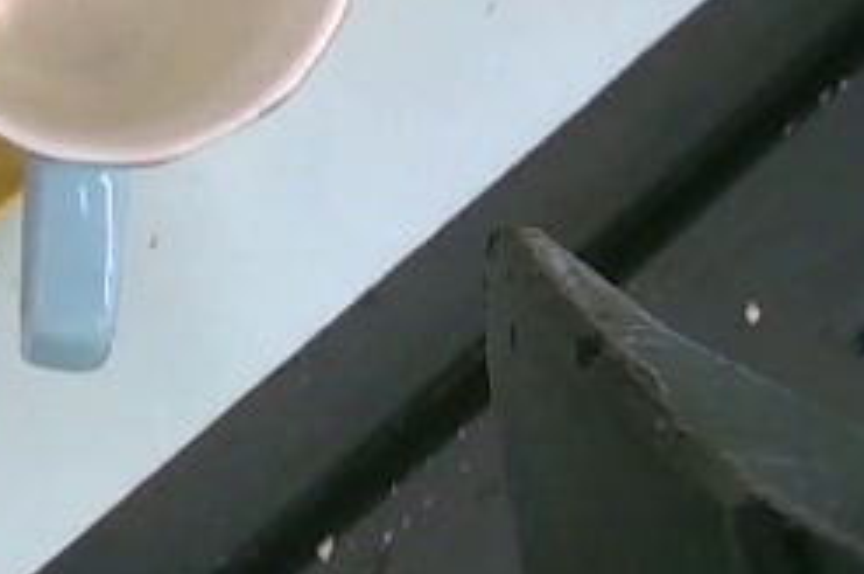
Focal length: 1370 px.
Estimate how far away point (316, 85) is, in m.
0.34
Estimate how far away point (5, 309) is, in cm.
32.3
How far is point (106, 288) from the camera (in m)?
0.23
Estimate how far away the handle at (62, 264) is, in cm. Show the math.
Actual size ≈ 1.6 cm
Opposite edges: (22, 264), (120, 264)
Size in pixels = 120 − 22 = 98 px
Depth = focal length × actual size ÷ size in pixels = 1370 × 1.6 ÷ 98 = 22.4 cm
